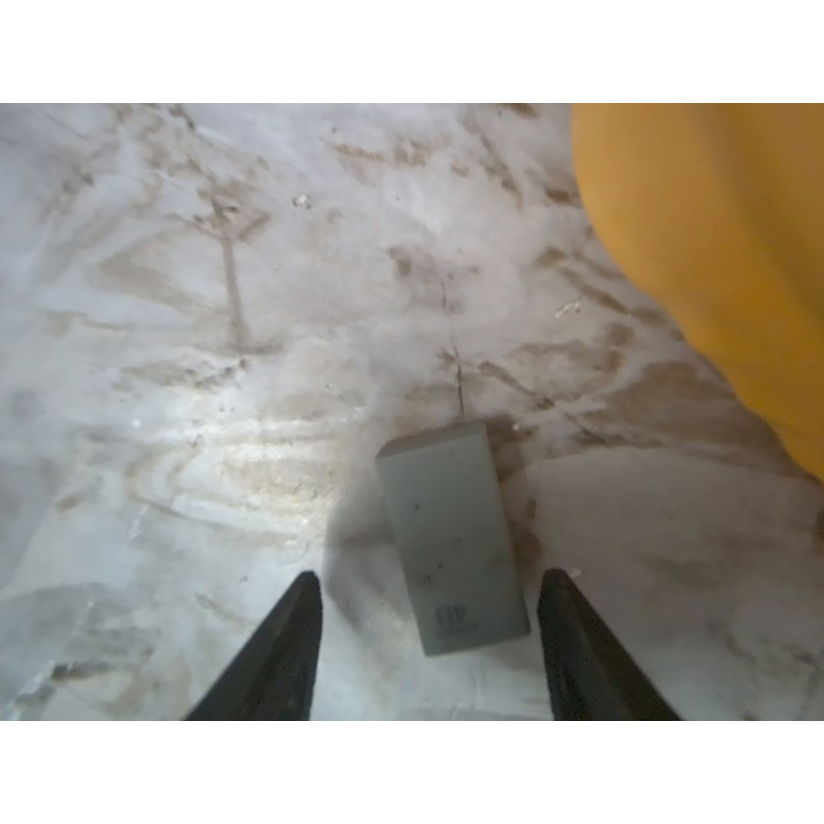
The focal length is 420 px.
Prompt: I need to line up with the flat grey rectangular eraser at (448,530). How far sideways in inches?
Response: Right: 0.1 inches.

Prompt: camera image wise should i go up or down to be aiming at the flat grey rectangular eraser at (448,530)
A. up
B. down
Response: A.

